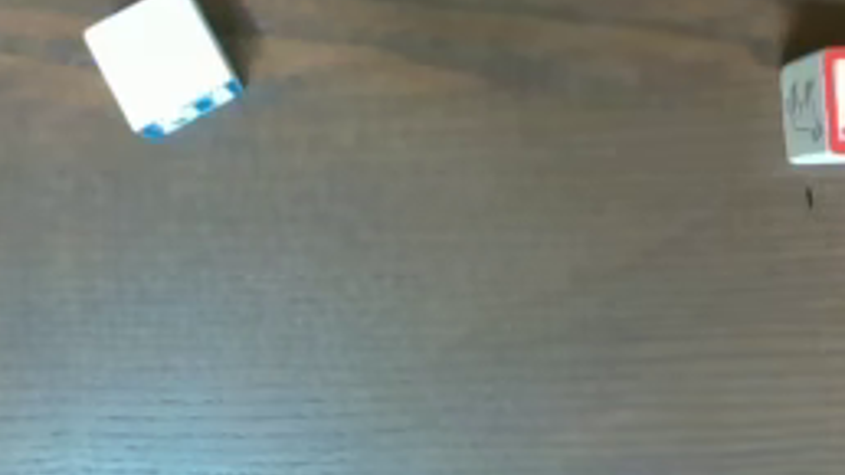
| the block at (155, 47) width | 2.9 cm. |
